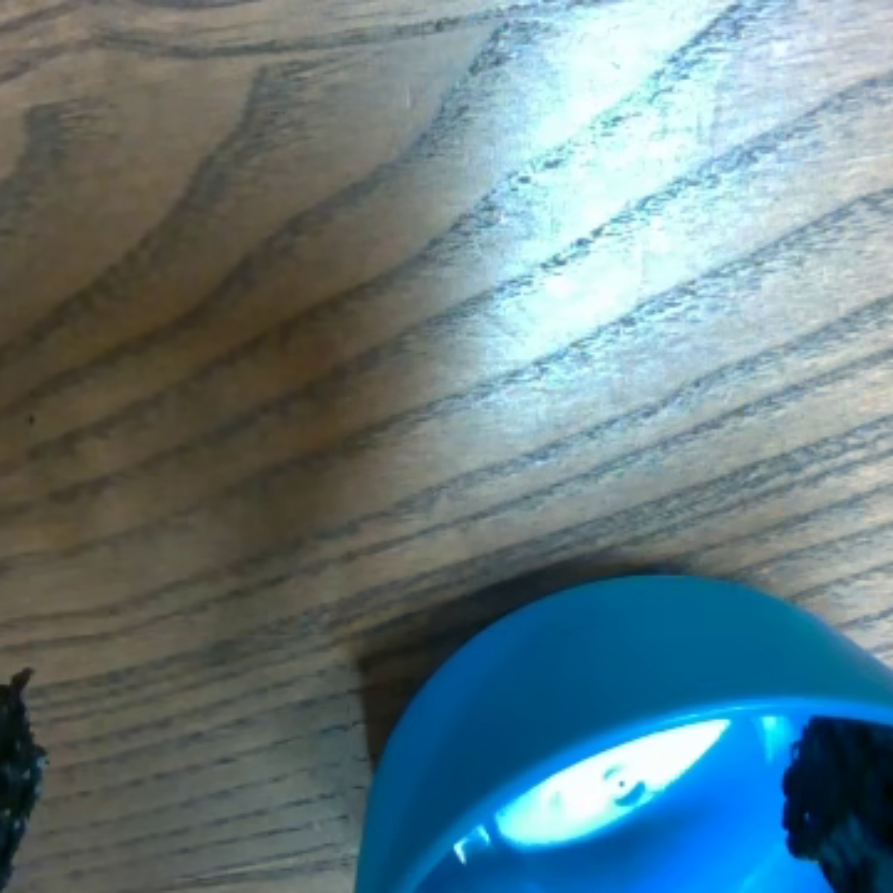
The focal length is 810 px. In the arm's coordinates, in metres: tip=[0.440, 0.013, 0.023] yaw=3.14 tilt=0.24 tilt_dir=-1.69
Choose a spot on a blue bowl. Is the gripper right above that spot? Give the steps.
Blue bowl: at (700, 673)
Where the gripper would land: (419, 670)
Error right in the picture ≈ 0.030 m
Error up in the picture ≈ 0.012 m
Picture right, in the arm's axes = (cos(yaw), sin(yaw)) = (cos(3.14), sin(3.14)) = (-1.000, 0.002)
Picture up, in the arm's axes = (-sin(yaw), cos(yaw)) = (-0.002, -1.000)
Move = error right · picture right + error up · picture up = 0.030 · (-1.000, 0.002) + 0.012 · (-0.002, -1.000) = (-0.030, -0.012) m
Target = tip + move = (0.440, 0.013) + (-0.030, -0.012) = (0.410, 0.001) m
Distance to move = √((-0.030)² + (-0.012)²) = 0.032 m
Lined up (within 0.02 m)? 0.032 ≥ 0.02, so no
